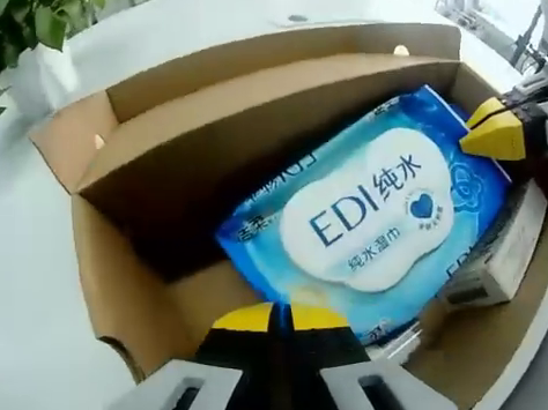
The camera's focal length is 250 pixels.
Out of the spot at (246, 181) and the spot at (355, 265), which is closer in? The spot at (355, 265).
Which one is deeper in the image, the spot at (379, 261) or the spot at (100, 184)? The spot at (379, 261).
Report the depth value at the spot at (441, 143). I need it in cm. 12.9cm.
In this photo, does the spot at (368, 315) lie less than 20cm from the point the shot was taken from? Yes.
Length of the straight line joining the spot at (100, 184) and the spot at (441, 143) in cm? 19.1cm.
